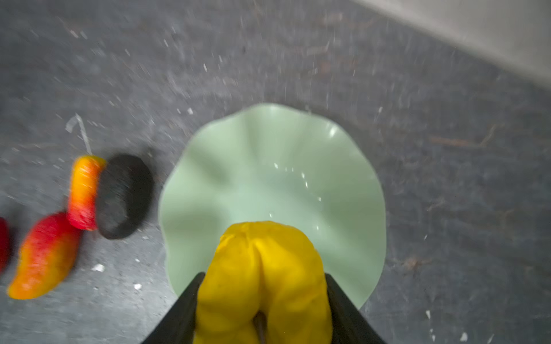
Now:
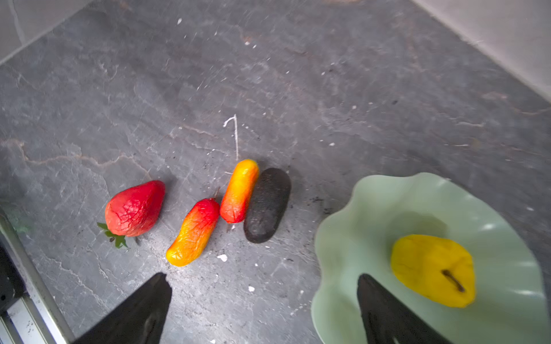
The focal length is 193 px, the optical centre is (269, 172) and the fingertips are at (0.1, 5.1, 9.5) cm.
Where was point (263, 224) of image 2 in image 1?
[112, 215]
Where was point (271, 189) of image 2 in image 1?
[110, 176]
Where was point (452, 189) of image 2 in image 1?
[284, 112]
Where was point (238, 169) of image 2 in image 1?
[75, 170]
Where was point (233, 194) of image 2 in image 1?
[76, 198]
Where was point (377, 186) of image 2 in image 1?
[217, 134]
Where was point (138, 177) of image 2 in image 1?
out of view
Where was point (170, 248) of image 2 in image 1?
[13, 283]
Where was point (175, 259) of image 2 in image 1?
[21, 292]
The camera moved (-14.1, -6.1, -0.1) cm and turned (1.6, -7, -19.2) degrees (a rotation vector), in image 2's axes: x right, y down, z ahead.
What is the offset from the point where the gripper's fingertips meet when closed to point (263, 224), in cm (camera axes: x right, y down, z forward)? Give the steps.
Same point in image 1: (112, 215)
Lens distortion: small
Without the rotation = (112, 215) rotated by (-1.6, 7, 19.2) degrees = (142, 171)
Parallax in x = 142 − 263 = -121 px
Pixels from centre = 142 − 269 = -127 px
Depth = (focal length × move right − pixels from centre × move ahead) ÷ parallax = (193 × (-14.1) − (-127) × (-0.1)) ÷ (-121) = (-2721.3 − 12.7) ÷ (-121) = -2734 ÷ (-121) = 22.6 cm
Right of the camera ≈ -0.6 cm
Down from the camera ≈ 5.7 cm
From the fingertips = (right, down, depth) − fingertips = (-0.6, 5.7, 22.6) − (0.1, 5.1, 9.5) = (-0.7, 0.6, 13.1) cm
Is that point where the fingertips would close? no
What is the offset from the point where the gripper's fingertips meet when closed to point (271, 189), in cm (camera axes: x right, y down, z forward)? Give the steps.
Same point in image 1: (110, 176)
Lens distortion: small
Without the rotation = (110, 176) rotated by (-1.6, 7, 19.2) degrees = (152, 136)
Parallax in x = 152 − 271 = -119 px
Pixels from centre = 152 − 269 = -117 px
Depth = (focal length × move right − pixels from centre × move ahead) ÷ parallax = (193 × (-14.1) − (-117) × (-0.1)) ÷ (-119) = (-2721.3 − 11.7) ÷ (-119) = -2733 ÷ (-119) = 23.0 cm
Right of the camera = (x − centre x) × depth ÷ focal length = (271 − 269) × 23.0 ÷ 193 = 0.2 cm
Down from the camera = (y − centre y) × depth ÷ focal length = (189 − 172) × 23.0 ÷ 193 = 2.0 cm
From the fingertips = (right, down, depth) − fingertips = (0.2, 2.0, 23.0) − (0.1, 5.1, 9.5) = (0.1, -3.1, 13.5) cm
Is that point where the fingertips would close? no
